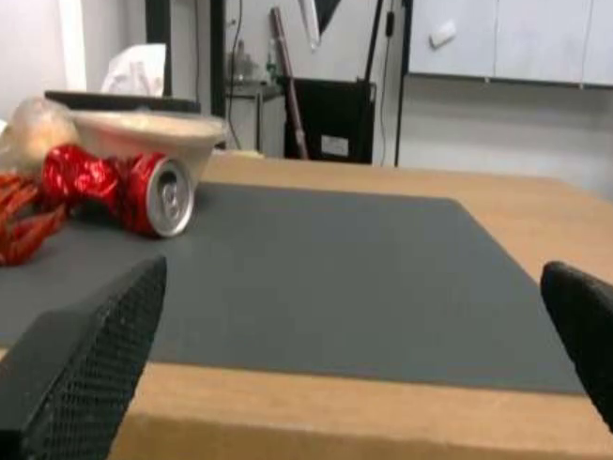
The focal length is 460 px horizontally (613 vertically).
Query: How far from the camera would you say point x=110, y=173 is?
Result: 404 millimetres
Query: distance between point x=110, y=173 and point x=492, y=123?
Result: 2822 millimetres
Query: Is it the case that point x=474, y=54 is closer to the camera than point x=213, y=64?
Result: no
